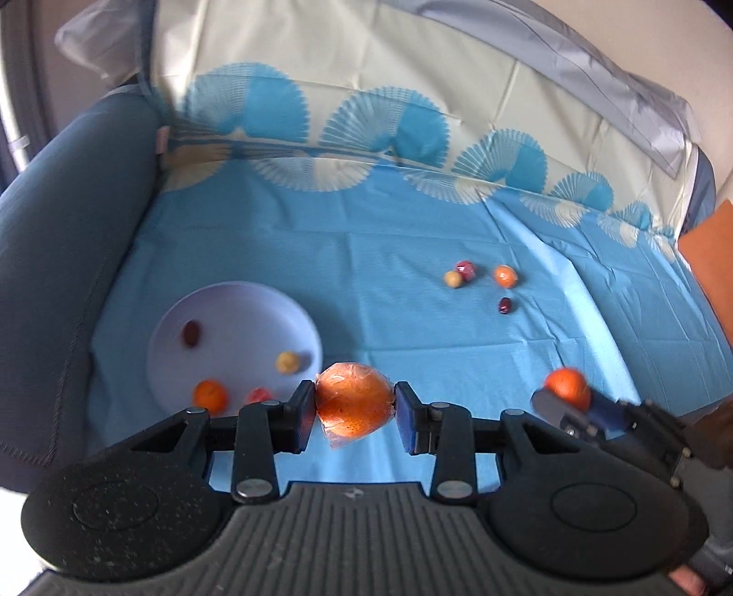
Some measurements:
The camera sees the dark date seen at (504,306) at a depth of 49.6 cm.
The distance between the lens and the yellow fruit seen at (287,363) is 36.9 cm.
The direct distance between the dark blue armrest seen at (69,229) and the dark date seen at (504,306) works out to 61.8 cm.
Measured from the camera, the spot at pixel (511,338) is 47.9 cm away.
